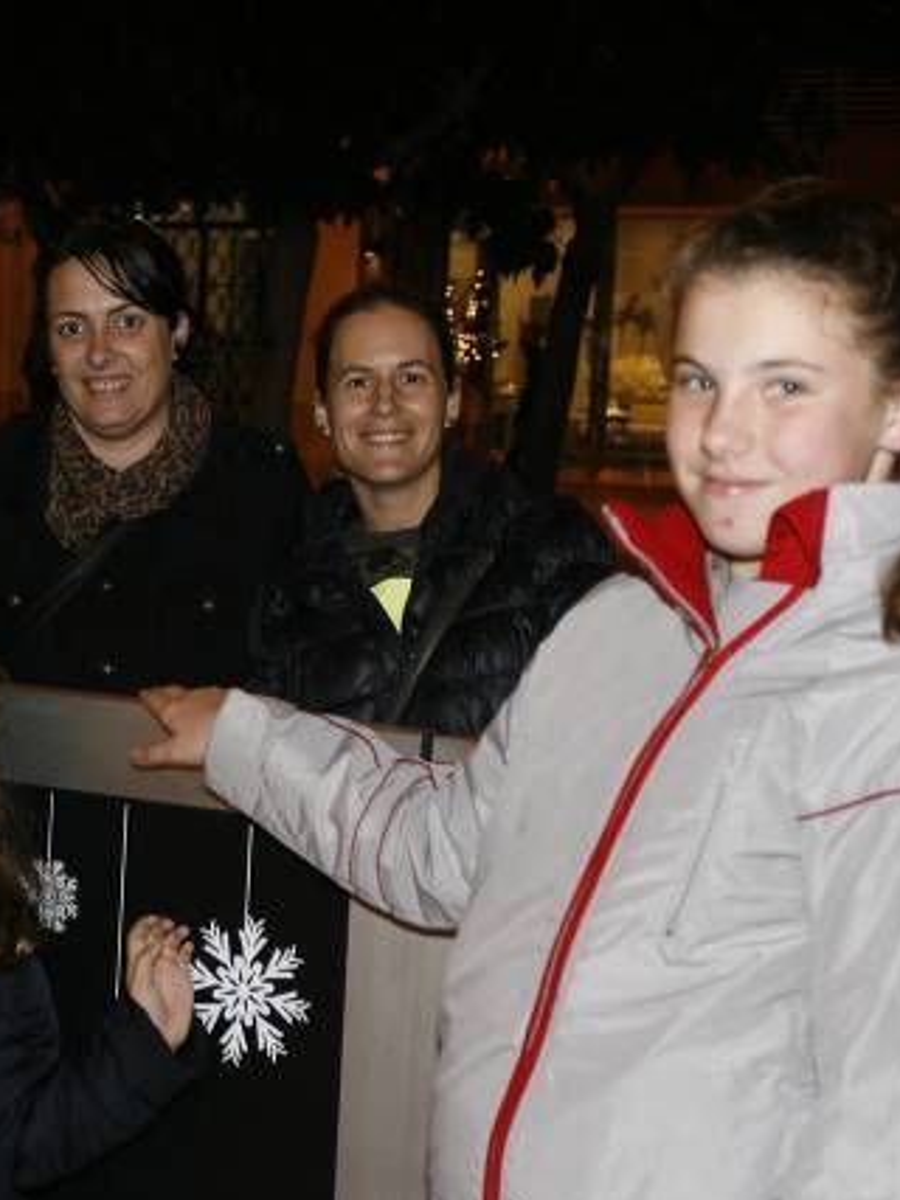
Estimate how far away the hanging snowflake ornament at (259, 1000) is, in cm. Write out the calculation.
Opposite edges: (246, 915), (246, 1062)
Real span ≈ 17.5 cm
Span in the image = 1062 − 915 = 147 px
Focal length ≈ 2700 px
Depth = focal length × real span / span in the image = 2700 × 17.5 / 147 = 321.4 cm
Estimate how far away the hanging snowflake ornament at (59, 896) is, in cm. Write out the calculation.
Opposite edges: (55, 858), (58, 934)
Real span ≈ 9.4 cm
Span in the image = √((58 − 55)² + (934 − 858)²) = 76 px
Depth = focal length × real span / span in the image = 2700 × 9.4 / 76 = 333.9 cm
